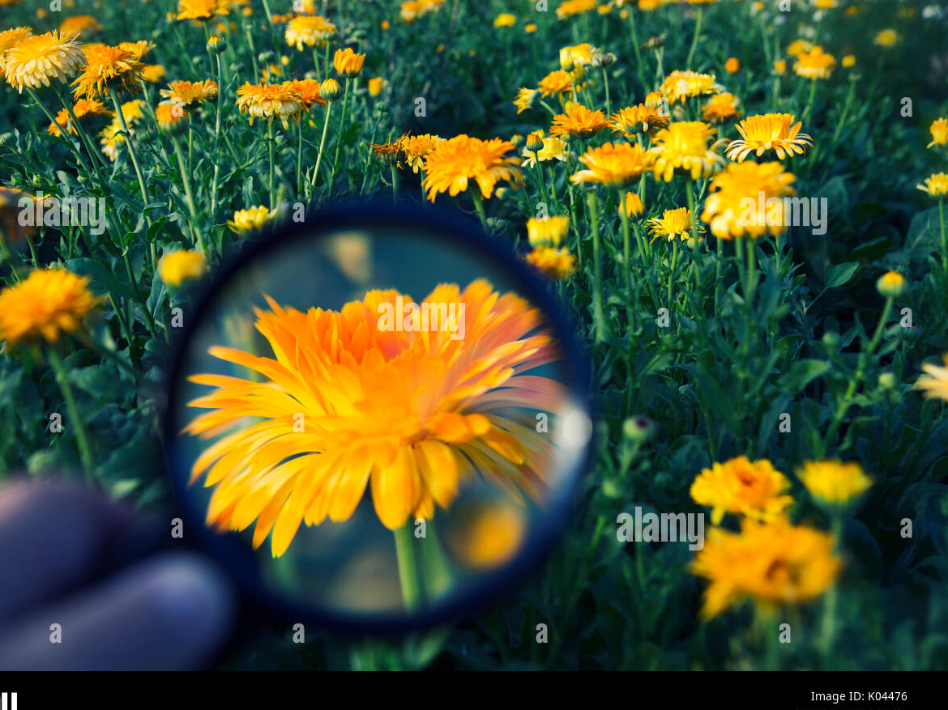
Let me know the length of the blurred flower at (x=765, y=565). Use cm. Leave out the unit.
5.8
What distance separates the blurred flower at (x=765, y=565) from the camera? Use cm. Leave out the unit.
41.3
